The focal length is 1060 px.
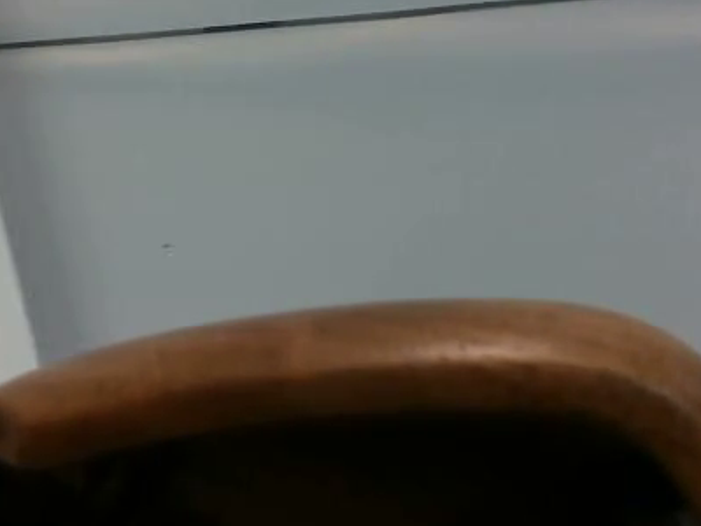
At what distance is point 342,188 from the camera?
1.747 ft

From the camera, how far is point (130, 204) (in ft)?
1.848

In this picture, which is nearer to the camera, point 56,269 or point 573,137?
point 573,137

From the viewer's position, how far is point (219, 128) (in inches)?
20.98

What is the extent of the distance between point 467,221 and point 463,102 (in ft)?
0.194

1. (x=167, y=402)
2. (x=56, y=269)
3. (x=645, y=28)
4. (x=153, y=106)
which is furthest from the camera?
(x=56, y=269)

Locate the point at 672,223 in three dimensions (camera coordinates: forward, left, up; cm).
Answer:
(51.5, -15.1, 1.9)

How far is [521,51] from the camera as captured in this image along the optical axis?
1.638ft

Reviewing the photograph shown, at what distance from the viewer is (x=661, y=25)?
19.25 inches

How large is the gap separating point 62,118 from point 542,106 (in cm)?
24.6

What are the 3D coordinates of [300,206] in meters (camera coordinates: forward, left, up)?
(0.539, 0.025, 0.029)

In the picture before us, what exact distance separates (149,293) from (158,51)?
0.444ft

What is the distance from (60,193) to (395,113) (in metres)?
0.192

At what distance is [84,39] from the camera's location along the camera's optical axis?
1.752 ft

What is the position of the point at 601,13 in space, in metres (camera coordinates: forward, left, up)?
(0.491, -0.113, 0.113)

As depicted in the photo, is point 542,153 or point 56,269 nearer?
point 542,153

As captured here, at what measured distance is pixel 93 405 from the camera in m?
0.114

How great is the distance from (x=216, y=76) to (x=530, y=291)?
18.8 cm

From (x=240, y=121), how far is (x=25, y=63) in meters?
0.121

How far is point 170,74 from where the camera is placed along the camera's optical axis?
528mm

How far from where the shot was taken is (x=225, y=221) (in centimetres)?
55.1

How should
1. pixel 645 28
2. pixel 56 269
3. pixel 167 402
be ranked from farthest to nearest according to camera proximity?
pixel 56 269 → pixel 645 28 → pixel 167 402
